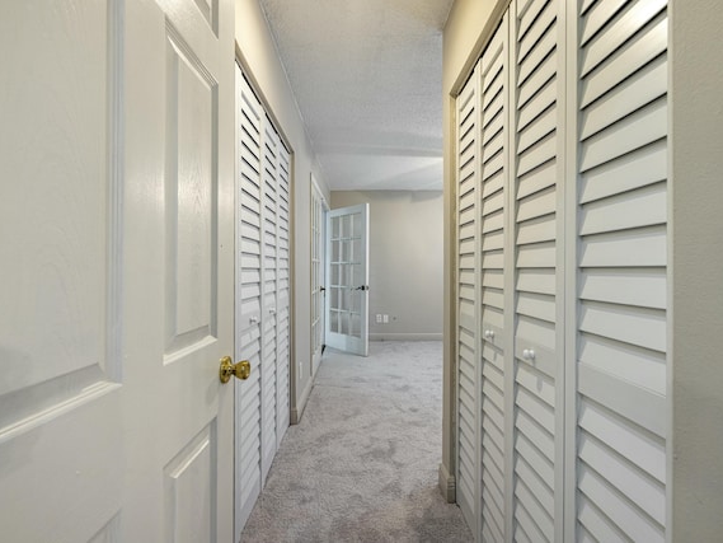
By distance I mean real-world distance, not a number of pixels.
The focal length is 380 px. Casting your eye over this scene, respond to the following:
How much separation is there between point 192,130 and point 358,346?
4455mm

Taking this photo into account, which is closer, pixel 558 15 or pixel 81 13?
pixel 81 13

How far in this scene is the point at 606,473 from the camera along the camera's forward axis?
0.72 metres

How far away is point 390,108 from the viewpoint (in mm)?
2950

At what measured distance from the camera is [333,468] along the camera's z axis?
7.01 feet

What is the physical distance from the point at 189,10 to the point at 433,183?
16.6 feet

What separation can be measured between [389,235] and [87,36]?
5.65 meters

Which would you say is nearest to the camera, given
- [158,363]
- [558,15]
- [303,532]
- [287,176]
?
[158,363]

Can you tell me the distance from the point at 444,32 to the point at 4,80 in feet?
6.86

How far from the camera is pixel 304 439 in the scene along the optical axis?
8.21ft

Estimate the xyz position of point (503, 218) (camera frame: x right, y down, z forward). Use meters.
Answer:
(0.46, -0.17, 1.23)

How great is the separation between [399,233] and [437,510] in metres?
4.62

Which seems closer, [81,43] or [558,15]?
[81,43]

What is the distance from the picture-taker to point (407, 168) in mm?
4705

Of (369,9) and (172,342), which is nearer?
(172,342)

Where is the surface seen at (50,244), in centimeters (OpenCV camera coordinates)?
(-34, -3, 41)

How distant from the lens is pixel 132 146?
0.55 metres

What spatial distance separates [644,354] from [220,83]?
101 centimetres

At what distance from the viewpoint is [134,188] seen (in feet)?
1.80

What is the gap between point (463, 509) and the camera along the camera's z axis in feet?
5.61

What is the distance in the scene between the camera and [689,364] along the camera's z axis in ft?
1.63

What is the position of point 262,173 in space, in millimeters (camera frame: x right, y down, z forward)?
(-504, -496, 1924)

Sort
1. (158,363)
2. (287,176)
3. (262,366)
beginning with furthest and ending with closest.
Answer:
1. (287,176)
2. (262,366)
3. (158,363)
